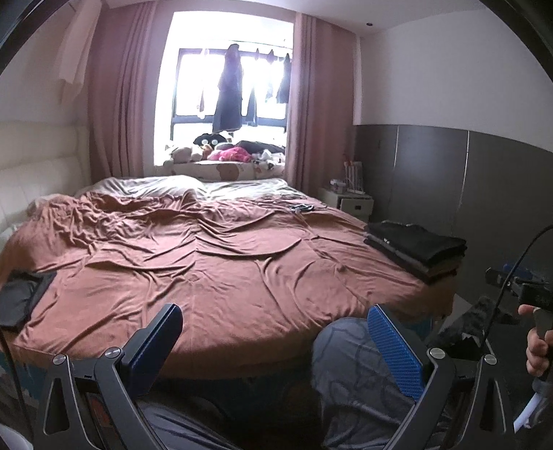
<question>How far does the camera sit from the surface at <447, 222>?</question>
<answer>It's roughly 123.0 centimeters from the lens.</answer>
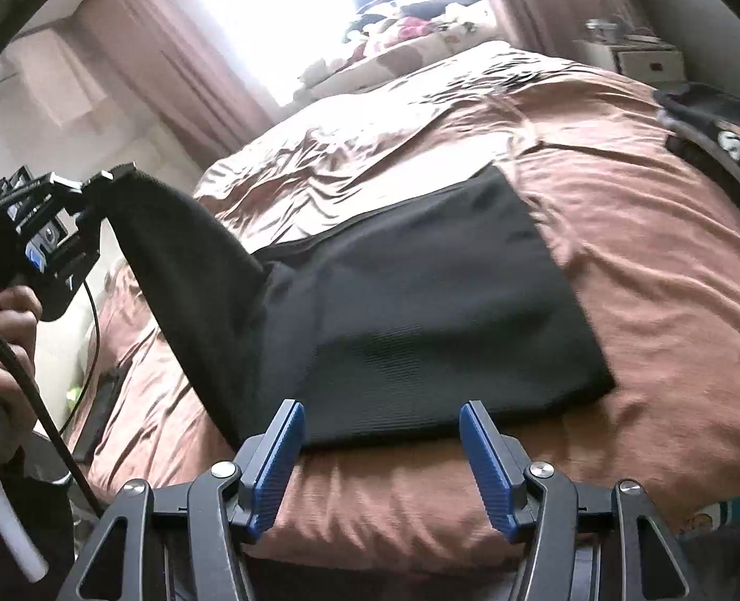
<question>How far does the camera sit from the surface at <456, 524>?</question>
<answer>It's roughly 15.5 centimeters from the lens.</answer>
